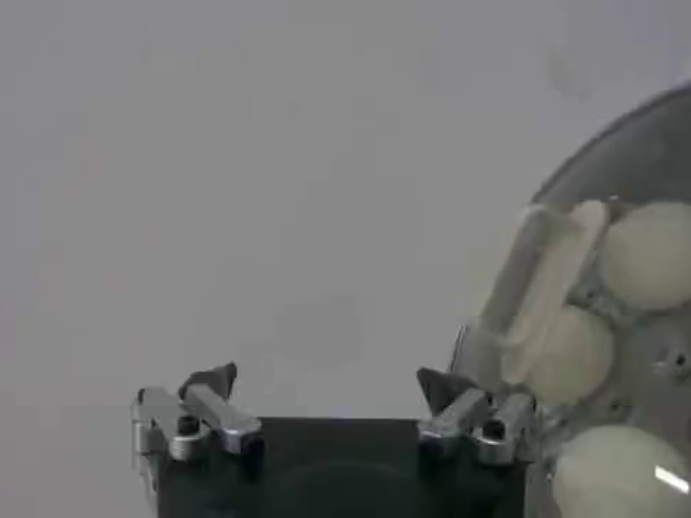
* **pixel (248, 180) depth value:** 0.591 m
* **depth margin pixel (152, 345) over pixel (648, 470):** 0.314 m
* **estimated depth of pixel (460, 182):** 0.628 m
* **true distance pixel (294, 183) to pixel (460, 182):** 0.219 m
* **pixel (375, 386) z-depth:** 0.619 m
* **dist pixel (152, 345) to pixel (248, 180):** 0.247 m
